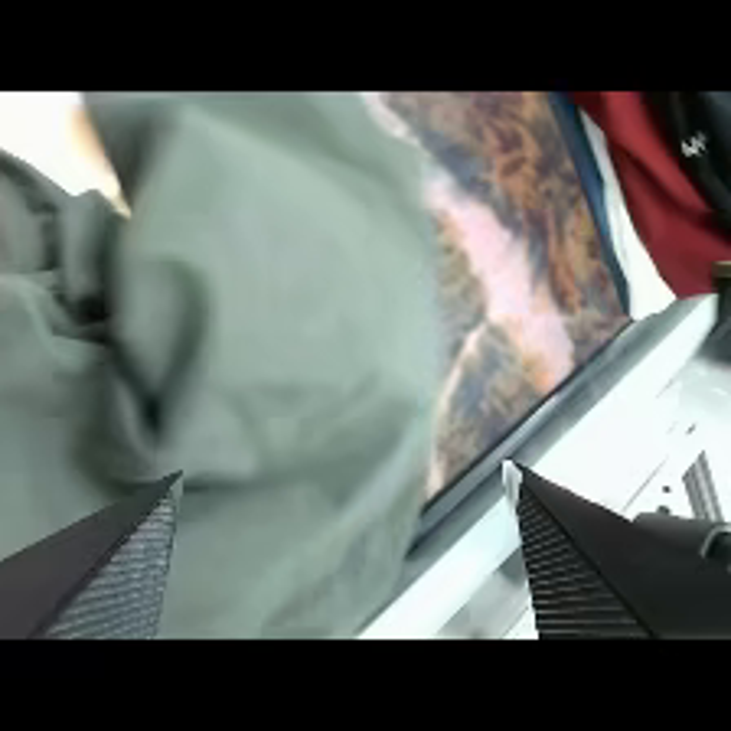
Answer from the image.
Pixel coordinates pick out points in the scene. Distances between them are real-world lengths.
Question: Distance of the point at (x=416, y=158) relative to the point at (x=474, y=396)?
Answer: around 180 mm

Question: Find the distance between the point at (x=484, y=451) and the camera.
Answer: around 606 mm

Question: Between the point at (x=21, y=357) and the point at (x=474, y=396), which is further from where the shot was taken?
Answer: the point at (x=474, y=396)

